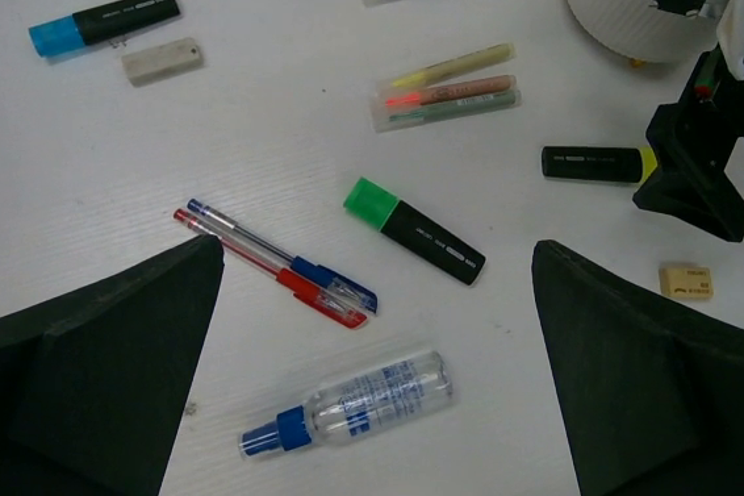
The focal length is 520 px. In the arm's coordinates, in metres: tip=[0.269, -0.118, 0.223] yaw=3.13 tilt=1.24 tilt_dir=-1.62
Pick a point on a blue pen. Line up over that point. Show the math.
Blue pen: pixel (322, 276)
Going straight down, the gripper lands at: (350, 323)
Error right in the image ≈ -0.019 m
Error up in the image ≈ 0.029 m
Image right, in the arm's axes = (cos(yaw), sin(yaw)) = (cos(3.13), sin(3.13)) = (-1.000, 0.012)
Image up, in the arm's axes = (-sin(yaw), cos(yaw)) = (-0.012, -1.000)
Move = error right × image right + error up × image up = -0.019 × (-1.000, 0.012) + 0.029 × (-0.012, -1.000) = (0.019, -0.029) m
Target = tip + move = (0.269, -0.118) + (0.019, -0.029) = (0.288, -0.147) m
Distance to move = √(0.019² + (-0.029)²) = 0.035 m
Lined up before moving (within 0.02 m)? 0.035 ≥ 0.02, so no
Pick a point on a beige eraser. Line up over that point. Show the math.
Beige eraser: pixel (162, 62)
Going straight down, the gripper lands at: (350, 323)
Error right in the image ≈ -0.146 m
Error up in the image ≈ 0.182 m
Image right, in the arm's axes = (cos(yaw), sin(yaw)) = (cos(3.13), sin(3.13)) = (-1.000, 0.012)
Image up, in the arm's axes = (-sin(yaw), cos(yaw)) = (-0.012, -1.000)
Move = error right × image right + error up × image up = -0.146 × (-1.000, 0.012) + 0.182 × (-0.012, -1.000) = (0.144, -0.184) m
Target = tip + move = (0.269, -0.118) + (0.144, -0.184) = (0.413, -0.302) m
Distance to move = √(0.144² + (-0.184)²) = 0.234 m
Lined up before moving (within 0.02 m)? 0.234 ≥ 0.02, so no
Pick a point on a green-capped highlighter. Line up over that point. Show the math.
Green-capped highlighter: pixel (414, 233)
Going straight down, the gripper lands at: (350, 323)
Error right in the image ≈ 0.041 m
Error up in the image ≈ 0.059 m
Image right, in the arm's axes = (cos(yaw), sin(yaw)) = (cos(3.13), sin(3.13)) = (-1.000, 0.012)
Image up, in the arm's axes = (-sin(yaw), cos(yaw)) = (-0.012, -1.000)
Move = error right × image right + error up × image up = 0.041 × (-1.000, 0.012) + 0.059 × (-0.012, -1.000) = (-0.042, -0.059) m
Target = tip + move = (0.269, -0.118) + (-0.042, -0.059) = (0.227, -0.177) m
Distance to move = √((-0.042)² + (-0.059)²) = 0.072 m
Lined up before moving (within 0.02 m)? 0.072 ≥ 0.02, so no
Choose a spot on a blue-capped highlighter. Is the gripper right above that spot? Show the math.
Blue-capped highlighter: pixel (107, 21)
Going straight down, the gripper lands at: (350, 323)
Error right in the image ≈ -0.190 m
Error up in the image ≈ 0.213 m
Image right, in the arm's axes = (cos(yaw), sin(yaw)) = (cos(3.13), sin(3.13)) = (-1.000, 0.012)
Image up, in the arm's axes = (-sin(yaw), cos(yaw)) = (-0.012, -1.000)
Move = error right × image right + error up × image up = -0.190 × (-1.000, 0.012) + 0.213 × (-0.012, -1.000) = (0.187, -0.215) m
Target = tip + move = (0.269, -0.118) + (0.187, -0.215) = (0.456, -0.333) m
Distance to move = √(0.187² + (-0.215)²) = 0.285 m
Lined up (within 0.02 m)? 0.285 ≥ 0.02, so no
